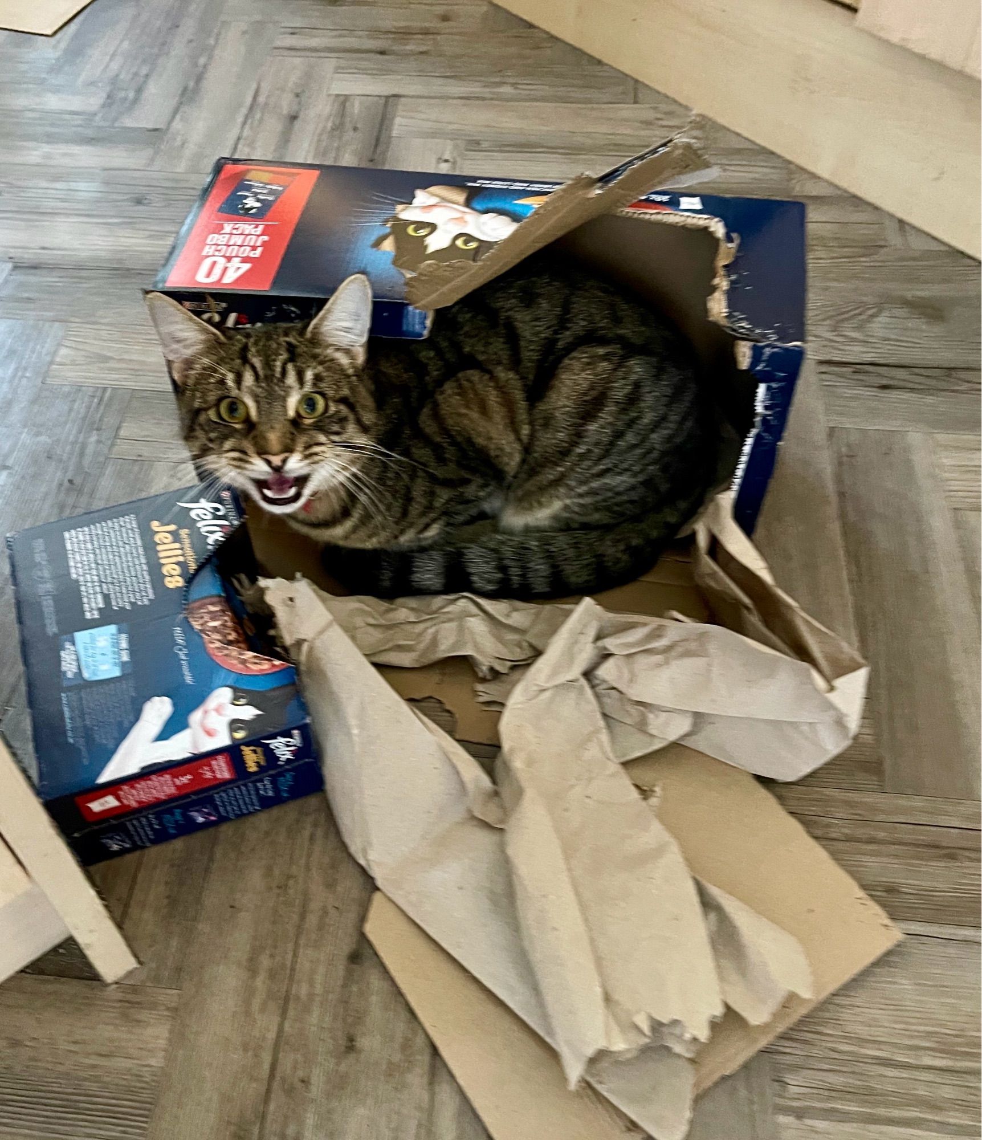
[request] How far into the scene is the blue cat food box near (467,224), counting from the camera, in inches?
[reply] 31.6 inches
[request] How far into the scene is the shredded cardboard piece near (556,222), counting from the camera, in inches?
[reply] 28.8 inches
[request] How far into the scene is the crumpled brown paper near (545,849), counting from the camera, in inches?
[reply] 28.1 inches
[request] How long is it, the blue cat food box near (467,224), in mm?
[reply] 390 millimetres
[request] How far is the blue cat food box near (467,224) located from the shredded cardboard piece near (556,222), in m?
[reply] 0.090 metres
